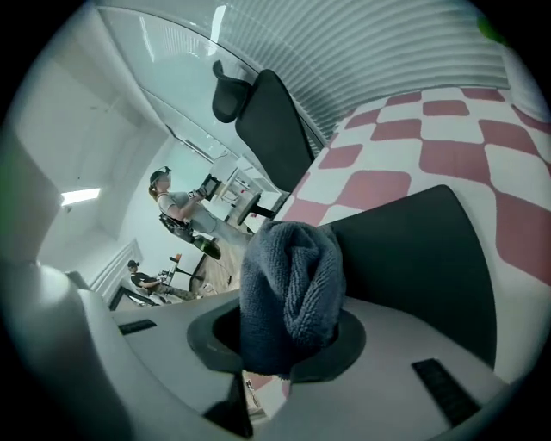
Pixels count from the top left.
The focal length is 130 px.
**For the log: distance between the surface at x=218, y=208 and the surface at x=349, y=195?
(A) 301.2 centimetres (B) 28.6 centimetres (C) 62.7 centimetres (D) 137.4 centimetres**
A

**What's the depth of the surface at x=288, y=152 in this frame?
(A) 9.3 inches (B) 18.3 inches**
B

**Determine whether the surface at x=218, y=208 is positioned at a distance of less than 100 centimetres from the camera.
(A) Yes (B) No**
B

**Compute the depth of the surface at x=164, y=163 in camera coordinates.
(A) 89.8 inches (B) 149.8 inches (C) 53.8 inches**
A

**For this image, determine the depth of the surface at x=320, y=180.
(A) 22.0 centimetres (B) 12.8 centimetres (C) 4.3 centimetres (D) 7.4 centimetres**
A

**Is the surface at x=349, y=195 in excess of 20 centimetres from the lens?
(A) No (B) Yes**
A

